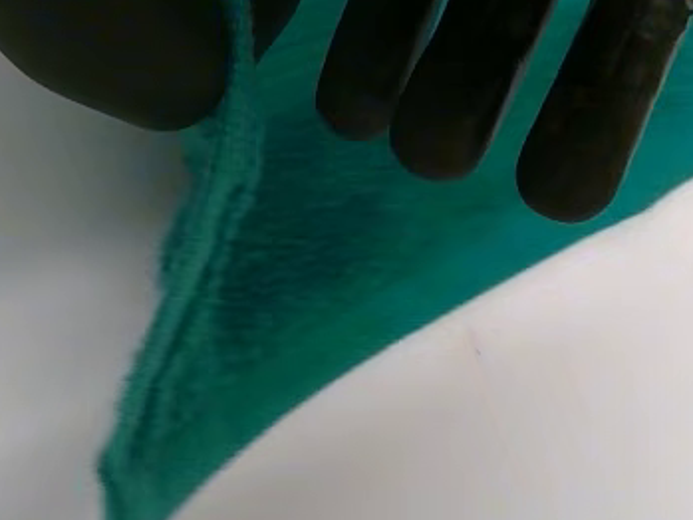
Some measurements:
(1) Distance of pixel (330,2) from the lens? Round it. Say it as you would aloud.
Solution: Twenty centimetres.
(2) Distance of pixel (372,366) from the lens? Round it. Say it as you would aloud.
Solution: Twenty-three centimetres.
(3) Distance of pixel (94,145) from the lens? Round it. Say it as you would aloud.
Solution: Nineteen centimetres.
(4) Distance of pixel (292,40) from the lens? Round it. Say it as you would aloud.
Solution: Twenty centimetres.
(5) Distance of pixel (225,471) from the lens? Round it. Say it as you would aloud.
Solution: Twenty-one centimetres.
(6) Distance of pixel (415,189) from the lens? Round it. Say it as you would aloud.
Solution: Twenty-two centimetres.
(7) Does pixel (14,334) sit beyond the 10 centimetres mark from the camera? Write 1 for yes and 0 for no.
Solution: 1
